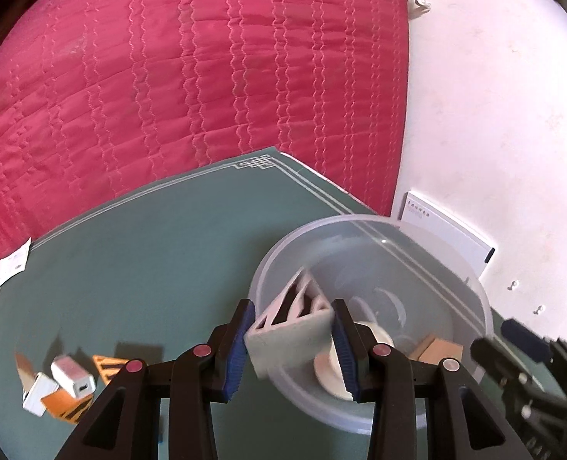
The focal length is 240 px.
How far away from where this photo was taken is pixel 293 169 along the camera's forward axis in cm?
44.4

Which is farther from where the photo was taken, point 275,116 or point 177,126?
point 275,116

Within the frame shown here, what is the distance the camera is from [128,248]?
11.29 inches

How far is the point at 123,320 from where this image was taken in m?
0.197

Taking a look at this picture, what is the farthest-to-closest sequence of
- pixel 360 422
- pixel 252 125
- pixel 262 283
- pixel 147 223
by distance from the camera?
pixel 252 125
pixel 147 223
pixel 262 283
pixel 360 422

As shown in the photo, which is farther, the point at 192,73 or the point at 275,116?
the point at 275,116

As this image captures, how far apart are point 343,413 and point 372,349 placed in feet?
0.255

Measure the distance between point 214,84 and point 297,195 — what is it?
0.970ft

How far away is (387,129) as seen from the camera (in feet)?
2.208

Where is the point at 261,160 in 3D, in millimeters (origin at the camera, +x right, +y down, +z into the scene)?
(-47, -150, 494)

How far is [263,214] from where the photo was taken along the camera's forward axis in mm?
335

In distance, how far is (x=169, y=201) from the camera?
1.233 ft

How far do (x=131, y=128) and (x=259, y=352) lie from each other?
1.564ft

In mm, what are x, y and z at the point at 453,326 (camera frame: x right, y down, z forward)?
(166, 93, 175)

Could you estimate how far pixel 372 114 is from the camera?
2.005 feet

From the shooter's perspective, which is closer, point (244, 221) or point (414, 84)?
point (244, 221)

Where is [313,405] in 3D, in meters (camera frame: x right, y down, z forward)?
(0.017, 0.107, 0.115)

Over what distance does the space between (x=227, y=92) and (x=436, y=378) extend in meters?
0.530

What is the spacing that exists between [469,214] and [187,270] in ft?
2.664

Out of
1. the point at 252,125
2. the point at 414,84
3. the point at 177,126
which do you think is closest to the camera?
the point at 177,126

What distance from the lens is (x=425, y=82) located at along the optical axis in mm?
570

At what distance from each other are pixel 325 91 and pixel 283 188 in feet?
1.068

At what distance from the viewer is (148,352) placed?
17.2 cm
